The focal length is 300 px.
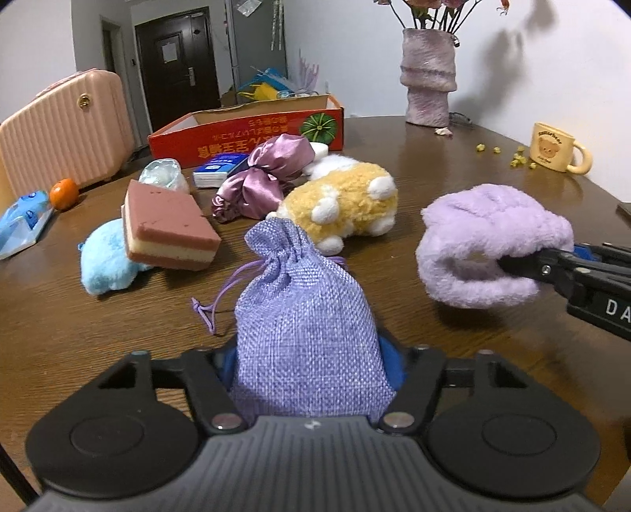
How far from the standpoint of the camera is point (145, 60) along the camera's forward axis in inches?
124.49

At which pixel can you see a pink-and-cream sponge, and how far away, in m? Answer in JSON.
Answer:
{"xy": [169, 228], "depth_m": 0.198}

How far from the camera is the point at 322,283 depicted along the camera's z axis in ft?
0.47

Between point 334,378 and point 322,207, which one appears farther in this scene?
point 322,207

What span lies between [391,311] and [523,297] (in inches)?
3.45

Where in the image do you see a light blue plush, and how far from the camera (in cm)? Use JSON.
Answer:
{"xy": [106, 264], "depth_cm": 20.2}

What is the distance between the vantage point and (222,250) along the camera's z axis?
0.25 meters

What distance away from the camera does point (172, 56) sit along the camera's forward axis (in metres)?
3.31

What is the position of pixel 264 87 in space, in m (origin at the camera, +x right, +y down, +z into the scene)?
(-0.450, -1.586, 2.306)

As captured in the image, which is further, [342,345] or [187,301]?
[187,301]

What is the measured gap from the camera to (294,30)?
202.7 cm

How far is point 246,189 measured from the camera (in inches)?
10.28

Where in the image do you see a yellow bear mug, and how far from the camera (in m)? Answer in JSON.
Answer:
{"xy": [556, 148], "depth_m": 0.384}

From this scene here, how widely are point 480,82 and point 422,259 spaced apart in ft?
2.62

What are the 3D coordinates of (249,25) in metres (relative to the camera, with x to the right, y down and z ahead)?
(-0.641, -2.370, 2.174)

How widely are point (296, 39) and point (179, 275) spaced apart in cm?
267.8

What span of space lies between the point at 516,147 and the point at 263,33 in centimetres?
287.5

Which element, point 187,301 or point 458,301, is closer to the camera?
point 458,301

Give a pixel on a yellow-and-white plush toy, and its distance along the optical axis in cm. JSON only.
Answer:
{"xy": [346, 204], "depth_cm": 21.9}

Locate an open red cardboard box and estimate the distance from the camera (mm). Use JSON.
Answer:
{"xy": [252, 133], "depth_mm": 427}

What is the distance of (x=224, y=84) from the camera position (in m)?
3.91

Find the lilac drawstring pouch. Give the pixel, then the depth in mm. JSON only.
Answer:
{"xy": [303, 326], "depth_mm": 125}

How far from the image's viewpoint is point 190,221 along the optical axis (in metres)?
0.23
